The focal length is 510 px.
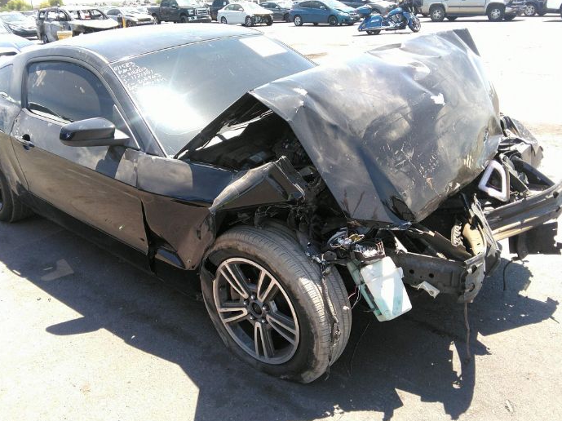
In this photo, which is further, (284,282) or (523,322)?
(523,322)

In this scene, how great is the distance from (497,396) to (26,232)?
13.2 ft

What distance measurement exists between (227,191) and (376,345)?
4.12 feet

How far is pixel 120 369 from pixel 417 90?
91.2 inches

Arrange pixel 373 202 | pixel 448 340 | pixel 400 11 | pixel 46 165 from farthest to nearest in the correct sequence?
1. pixel 400 11
2. pixel 46 165
3. pixel 448 340
4. pixel 373 202

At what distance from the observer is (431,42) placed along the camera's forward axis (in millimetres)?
3523

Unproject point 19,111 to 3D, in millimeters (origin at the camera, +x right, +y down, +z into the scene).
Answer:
(-2046, -774, 3896)

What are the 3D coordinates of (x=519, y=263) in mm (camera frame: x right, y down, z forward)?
(1668, 373, 3669)

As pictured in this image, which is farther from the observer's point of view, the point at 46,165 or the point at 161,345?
the point at 46,165

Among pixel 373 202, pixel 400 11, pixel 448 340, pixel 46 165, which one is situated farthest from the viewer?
pixel 400 11

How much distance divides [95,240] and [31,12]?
99.9 ft

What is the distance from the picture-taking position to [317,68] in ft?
9.39

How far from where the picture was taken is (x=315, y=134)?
247 centimetres

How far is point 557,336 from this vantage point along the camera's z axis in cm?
297

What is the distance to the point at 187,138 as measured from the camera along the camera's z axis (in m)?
3.04

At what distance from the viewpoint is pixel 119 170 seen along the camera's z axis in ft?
9.88

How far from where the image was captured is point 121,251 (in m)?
3.33

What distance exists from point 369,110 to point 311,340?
1.20 metres

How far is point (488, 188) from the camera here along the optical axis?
302 centimetres

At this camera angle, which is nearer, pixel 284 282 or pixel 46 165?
pixel 284 282

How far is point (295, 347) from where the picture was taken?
102 inches

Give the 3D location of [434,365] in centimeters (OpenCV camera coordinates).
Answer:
(82, 83, 279)

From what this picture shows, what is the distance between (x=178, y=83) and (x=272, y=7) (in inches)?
1308
